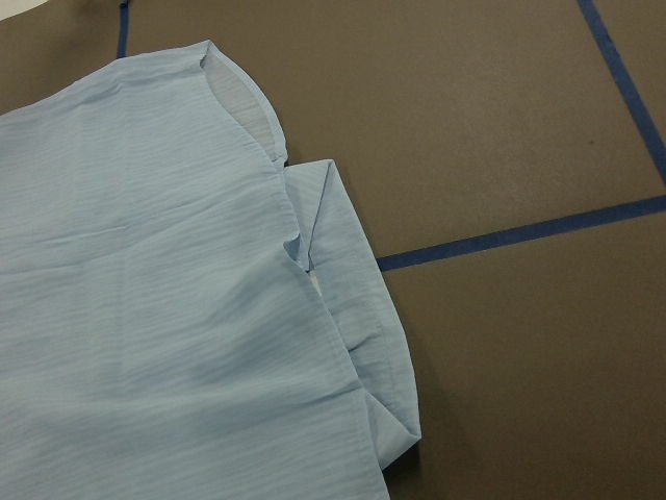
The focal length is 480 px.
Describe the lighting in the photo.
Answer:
The lighting is fairly dim and soft, with the right side of the surface looking darker.
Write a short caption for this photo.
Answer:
A light blue cloth garment lies on a brown surface marked with dark blue lines.
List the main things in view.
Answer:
There is a light blue piece of fabric, a brown surface and several dark blue strips on it.
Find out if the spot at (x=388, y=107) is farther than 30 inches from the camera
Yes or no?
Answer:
no
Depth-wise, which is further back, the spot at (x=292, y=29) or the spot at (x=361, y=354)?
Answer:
the spot at (x=292, y=29)
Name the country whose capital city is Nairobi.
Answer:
Nairobi is the capital of Kenya.
